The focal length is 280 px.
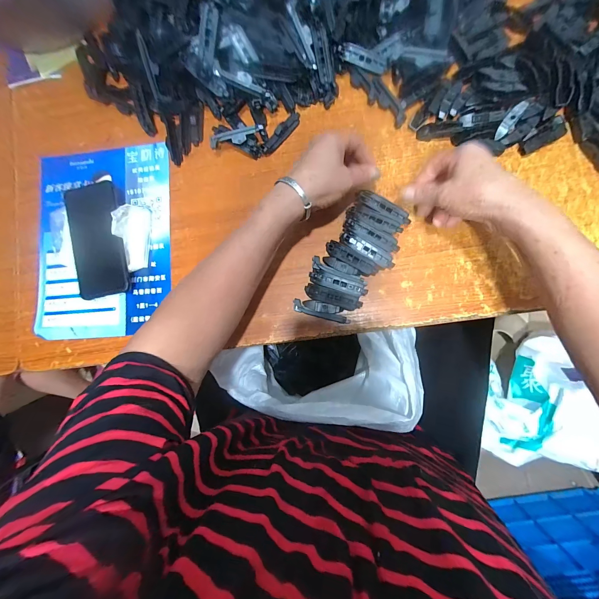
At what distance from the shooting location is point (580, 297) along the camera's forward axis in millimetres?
225

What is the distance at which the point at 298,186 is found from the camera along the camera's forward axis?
0.28m

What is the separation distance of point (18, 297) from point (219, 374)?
1.084ft

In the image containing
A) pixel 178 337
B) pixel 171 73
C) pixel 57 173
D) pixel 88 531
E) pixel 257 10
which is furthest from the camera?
pixel 57 173

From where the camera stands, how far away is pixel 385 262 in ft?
1.16

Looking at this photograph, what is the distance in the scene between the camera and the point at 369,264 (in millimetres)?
351

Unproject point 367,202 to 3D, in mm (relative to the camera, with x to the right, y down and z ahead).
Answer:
(87, -123, 358)

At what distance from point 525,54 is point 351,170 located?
0.28m

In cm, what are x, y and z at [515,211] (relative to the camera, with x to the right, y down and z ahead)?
(19.2, -7.8, 25.1)

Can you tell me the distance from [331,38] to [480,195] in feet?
0.96

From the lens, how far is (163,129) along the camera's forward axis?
421mm

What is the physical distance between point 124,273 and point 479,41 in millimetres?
568

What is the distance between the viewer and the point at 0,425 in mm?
664

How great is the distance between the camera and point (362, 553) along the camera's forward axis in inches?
7.99

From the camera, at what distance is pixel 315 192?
0.29 meters

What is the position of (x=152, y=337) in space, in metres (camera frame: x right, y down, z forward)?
(-0.135, 0.035, 0.260)

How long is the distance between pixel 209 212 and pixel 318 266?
17.6 centimetres

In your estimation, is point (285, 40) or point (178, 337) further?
point (285, 40)

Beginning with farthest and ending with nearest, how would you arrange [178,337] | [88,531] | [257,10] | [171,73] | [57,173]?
1. [57,173]
2. [171,73]
3. [257,10]
4. [178,337]
5. [88,531]

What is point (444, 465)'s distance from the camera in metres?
0.32

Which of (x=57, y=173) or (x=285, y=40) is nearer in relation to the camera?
(x=285, y=40)

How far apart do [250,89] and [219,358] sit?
0.39 meters

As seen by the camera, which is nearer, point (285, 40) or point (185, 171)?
point (285, 40)
